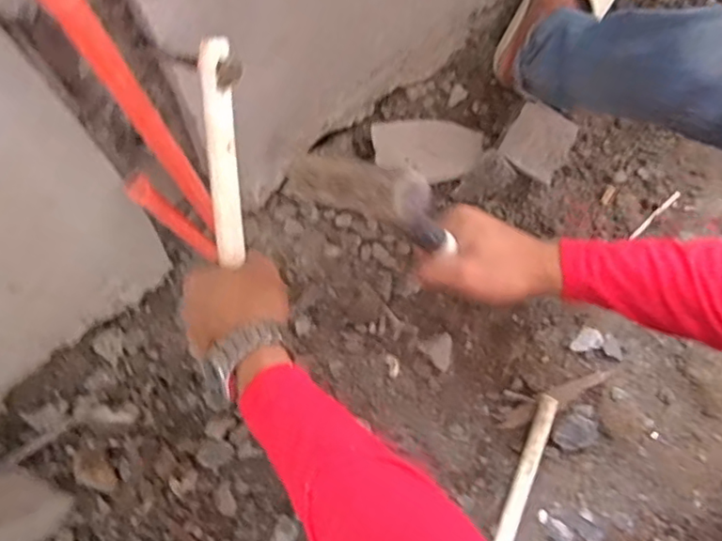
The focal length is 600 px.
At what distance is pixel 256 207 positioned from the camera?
798mm

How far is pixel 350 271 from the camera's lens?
799 millimetres

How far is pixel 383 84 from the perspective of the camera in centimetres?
80.0

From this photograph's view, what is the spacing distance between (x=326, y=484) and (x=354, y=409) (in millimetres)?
389

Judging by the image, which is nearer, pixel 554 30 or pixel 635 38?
pixel 635 38

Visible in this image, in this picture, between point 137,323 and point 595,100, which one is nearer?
point 595,100

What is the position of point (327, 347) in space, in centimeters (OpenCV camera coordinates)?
(-4.3, 9.9, 77.1)

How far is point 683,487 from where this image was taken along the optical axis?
705 mm

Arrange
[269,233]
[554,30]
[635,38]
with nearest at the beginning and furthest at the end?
[635,38], [554,30], [269,233]

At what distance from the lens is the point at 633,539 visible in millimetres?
701

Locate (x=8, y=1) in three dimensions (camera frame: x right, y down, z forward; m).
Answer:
(-0.209, -0.160, 0.354)

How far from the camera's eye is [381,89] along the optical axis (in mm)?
804

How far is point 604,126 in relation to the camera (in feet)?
2.84

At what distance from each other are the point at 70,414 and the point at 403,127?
55.3cm

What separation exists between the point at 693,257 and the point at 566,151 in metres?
0.43

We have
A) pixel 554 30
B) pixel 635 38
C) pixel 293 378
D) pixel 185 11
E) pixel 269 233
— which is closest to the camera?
pixel 293 378

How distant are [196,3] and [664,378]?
679 millimetres

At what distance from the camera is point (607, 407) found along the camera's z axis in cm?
75.0

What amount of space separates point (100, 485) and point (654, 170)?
0.84m

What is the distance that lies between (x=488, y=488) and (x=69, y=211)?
22.04 inches

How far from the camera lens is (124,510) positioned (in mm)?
702

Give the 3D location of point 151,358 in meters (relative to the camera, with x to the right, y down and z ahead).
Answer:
(-0.262, 0.110, 0.749)

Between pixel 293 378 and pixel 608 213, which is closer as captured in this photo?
pixel 293 378
